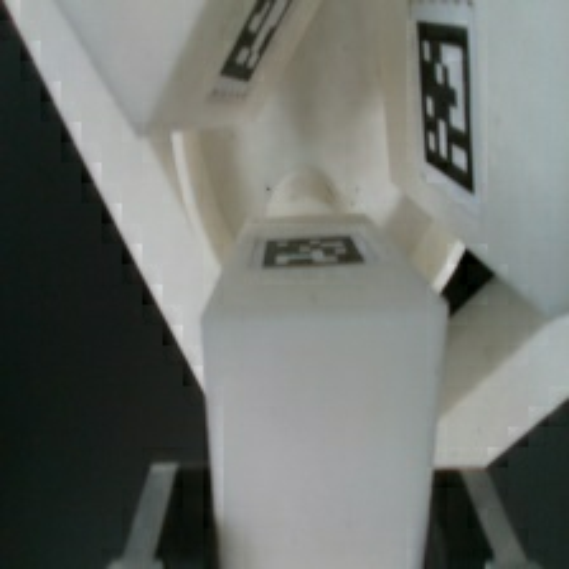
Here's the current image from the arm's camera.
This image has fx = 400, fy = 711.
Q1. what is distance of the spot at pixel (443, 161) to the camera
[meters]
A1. 0.095 m

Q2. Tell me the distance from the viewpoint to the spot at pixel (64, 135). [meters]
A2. 0.160 m

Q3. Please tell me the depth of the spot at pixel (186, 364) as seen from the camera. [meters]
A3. 0.183 m

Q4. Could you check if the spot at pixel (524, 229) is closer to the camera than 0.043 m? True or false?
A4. false

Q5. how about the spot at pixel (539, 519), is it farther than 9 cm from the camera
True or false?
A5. true

